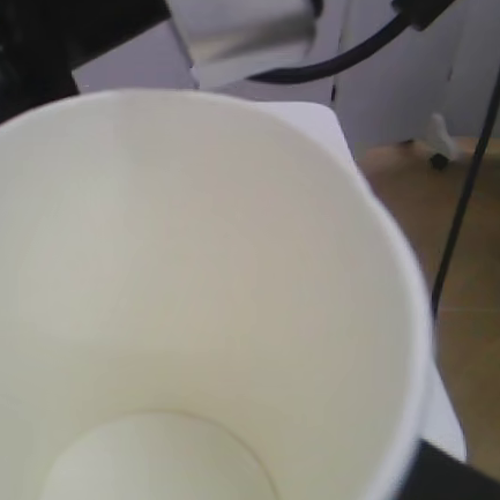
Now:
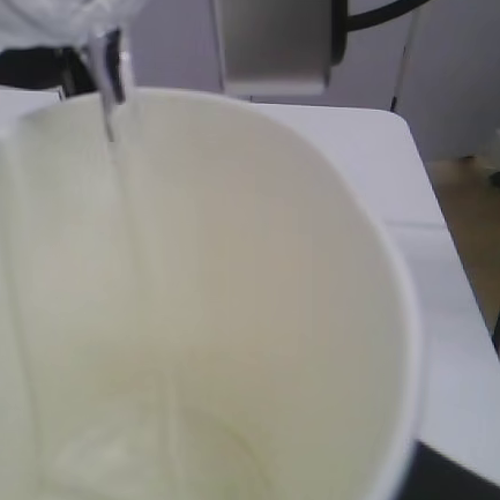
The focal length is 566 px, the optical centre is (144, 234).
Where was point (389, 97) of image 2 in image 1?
[329, 86]
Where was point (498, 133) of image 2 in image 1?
[434, 116]
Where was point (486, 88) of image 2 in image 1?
[421, 73]
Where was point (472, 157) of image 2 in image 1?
[412, 141]
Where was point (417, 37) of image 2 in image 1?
[352, 27]
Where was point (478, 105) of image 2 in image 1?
[414, 90]
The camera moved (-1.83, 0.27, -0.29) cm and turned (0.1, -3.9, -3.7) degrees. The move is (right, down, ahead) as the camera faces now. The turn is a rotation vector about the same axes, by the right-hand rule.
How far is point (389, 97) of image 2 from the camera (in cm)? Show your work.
Same point in image 1: (329, 86)
Lens distortion: small
With the camera's turn undone = (329, 86) rotated by (-0.1, 3.9, 3.7) degrees = (382, 97)
Parallax in x = 382 - 389 = -7 px, too small to triangulate
Depth ≈ 164.3 cm
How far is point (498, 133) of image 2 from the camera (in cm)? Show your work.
Same point in image 1: (434, 116)
Lens distortion: small
With the camera's turn undone = (434, 116) rotated by (-0.1, 3.9, 3.7) degrees = (492, 133)
Parallax in x = 492 - 498 = -6 px, too small to triangulate
Depth ≈ 181.2 cm
